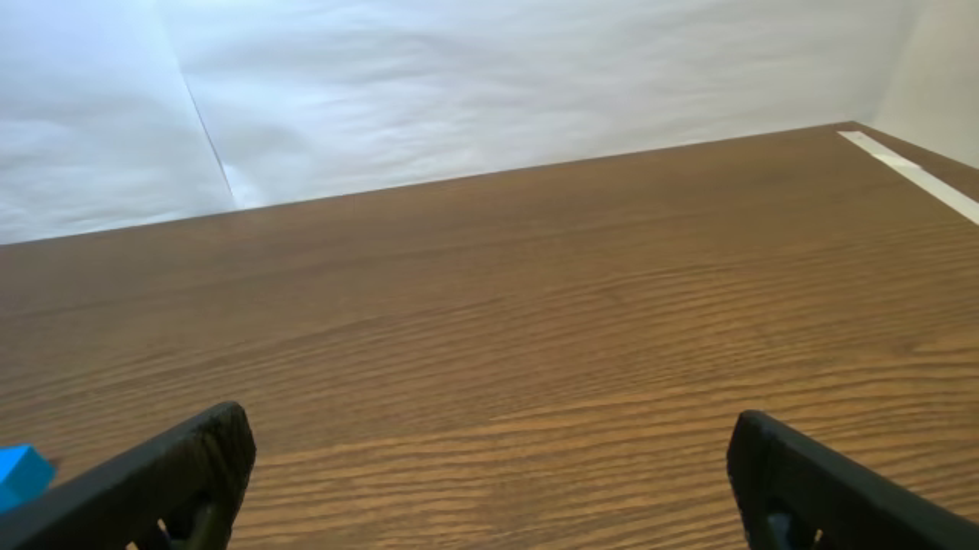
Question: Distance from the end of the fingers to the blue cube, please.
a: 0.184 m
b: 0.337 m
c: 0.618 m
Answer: b: 0.337 m

